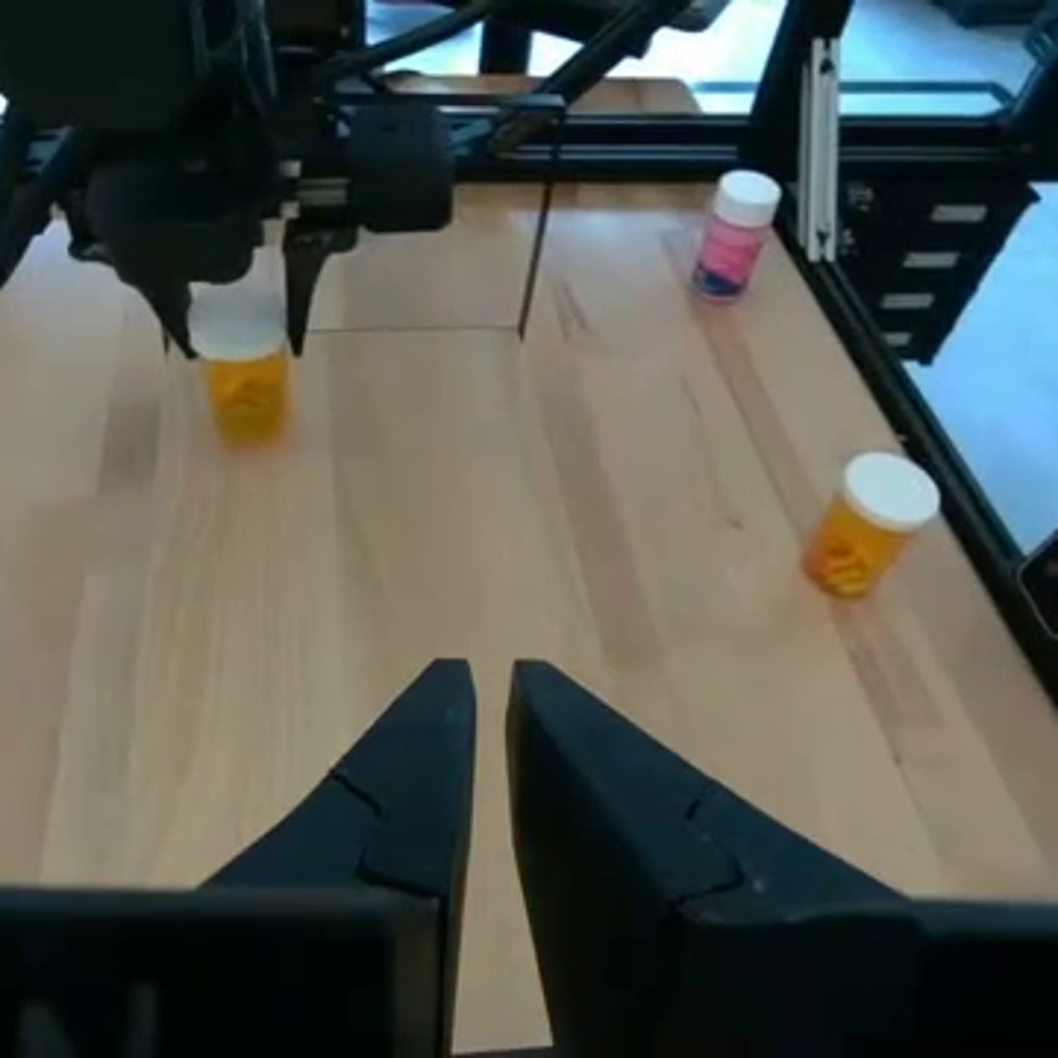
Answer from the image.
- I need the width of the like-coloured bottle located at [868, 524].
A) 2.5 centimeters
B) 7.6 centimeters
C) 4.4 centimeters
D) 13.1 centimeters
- C) 4.4 centimeters
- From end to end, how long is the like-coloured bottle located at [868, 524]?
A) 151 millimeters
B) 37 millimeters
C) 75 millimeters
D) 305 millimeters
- C) 75 millimeters
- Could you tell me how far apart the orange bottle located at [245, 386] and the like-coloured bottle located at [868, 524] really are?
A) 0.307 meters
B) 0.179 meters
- A) 0.307 meters
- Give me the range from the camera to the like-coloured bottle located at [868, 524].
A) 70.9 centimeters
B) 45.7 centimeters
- B) 45.7 centimeters
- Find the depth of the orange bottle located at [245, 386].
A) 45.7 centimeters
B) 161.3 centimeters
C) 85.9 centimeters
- A) 45.7 centimeters
